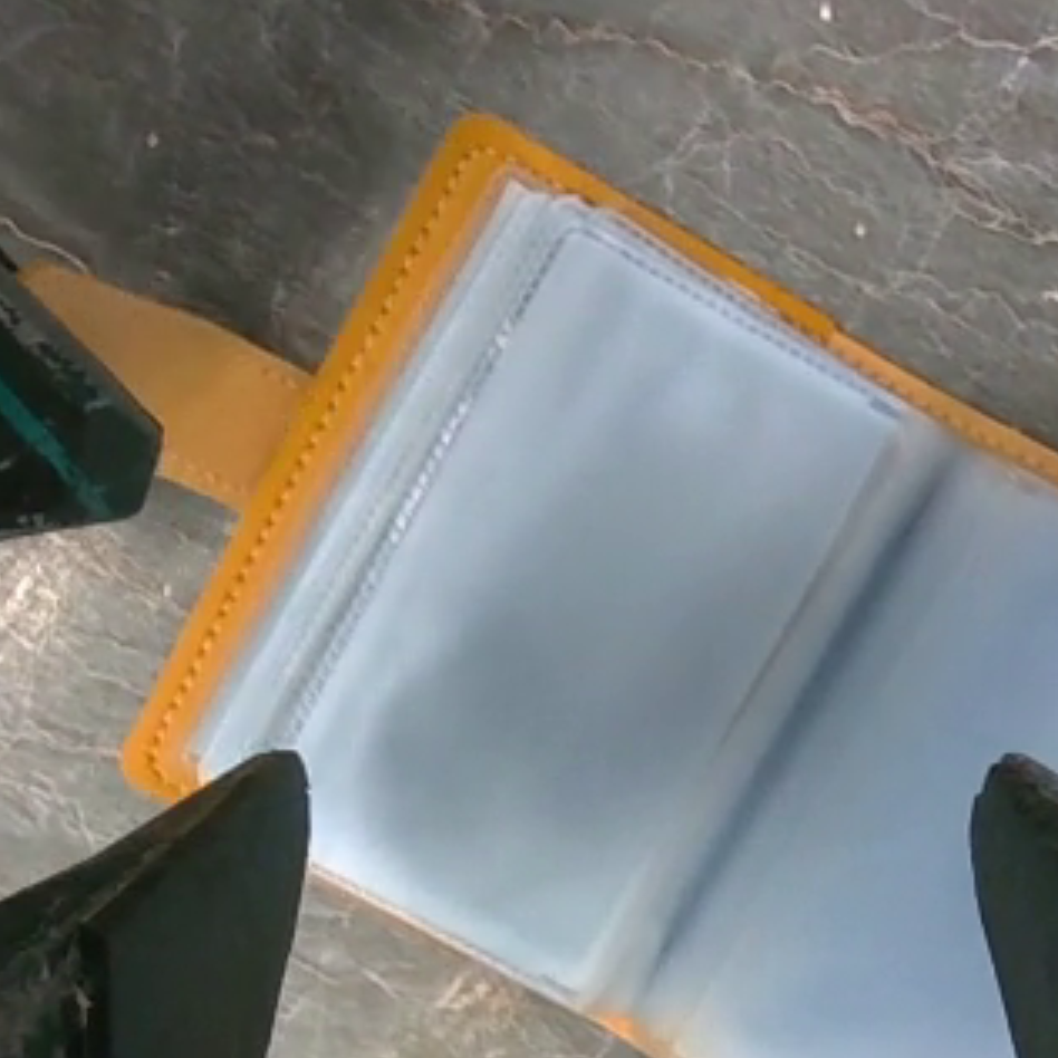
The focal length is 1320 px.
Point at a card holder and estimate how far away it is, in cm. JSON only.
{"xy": [647, 614], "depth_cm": 17.6}
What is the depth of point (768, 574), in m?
0.18
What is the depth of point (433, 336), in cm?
17.3
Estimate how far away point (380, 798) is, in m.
0.18
